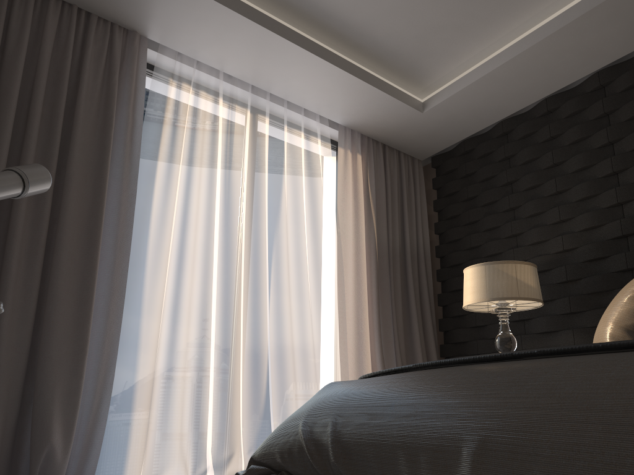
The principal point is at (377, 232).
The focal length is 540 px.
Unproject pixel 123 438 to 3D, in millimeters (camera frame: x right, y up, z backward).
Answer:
(-1214, -988, -2607)

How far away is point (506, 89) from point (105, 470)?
10.5 ft

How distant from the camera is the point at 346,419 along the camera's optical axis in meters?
1.37

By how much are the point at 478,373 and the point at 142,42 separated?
112 inches

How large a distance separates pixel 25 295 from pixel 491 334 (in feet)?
9.21

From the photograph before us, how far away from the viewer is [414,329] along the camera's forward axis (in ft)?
13.4

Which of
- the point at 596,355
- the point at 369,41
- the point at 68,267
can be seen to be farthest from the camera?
the point at 369,41

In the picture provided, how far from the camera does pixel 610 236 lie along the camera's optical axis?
10.6ft

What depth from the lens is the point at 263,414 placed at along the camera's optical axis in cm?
315

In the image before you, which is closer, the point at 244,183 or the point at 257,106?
the point at 244,183

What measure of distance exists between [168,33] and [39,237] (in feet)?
4.46

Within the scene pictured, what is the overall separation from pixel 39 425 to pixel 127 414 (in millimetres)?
488

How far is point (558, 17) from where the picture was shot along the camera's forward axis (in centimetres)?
311

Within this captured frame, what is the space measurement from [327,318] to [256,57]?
173 centimetres

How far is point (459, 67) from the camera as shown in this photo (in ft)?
12.3

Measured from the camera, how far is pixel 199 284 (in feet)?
10.1

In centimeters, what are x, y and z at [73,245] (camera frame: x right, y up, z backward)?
(-140, -6, -253)

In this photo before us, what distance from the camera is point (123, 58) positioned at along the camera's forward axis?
3.03 metres

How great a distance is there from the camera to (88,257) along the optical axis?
2.55 metres

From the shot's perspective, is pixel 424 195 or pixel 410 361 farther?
pixel 424 195

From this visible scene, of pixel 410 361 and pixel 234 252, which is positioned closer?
pixel 234 252

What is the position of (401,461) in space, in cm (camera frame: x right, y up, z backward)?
(5, -48, -114)

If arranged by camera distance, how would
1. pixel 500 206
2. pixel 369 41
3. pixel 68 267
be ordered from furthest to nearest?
pixel 500 206
pixel 369 41
pixel 68 267
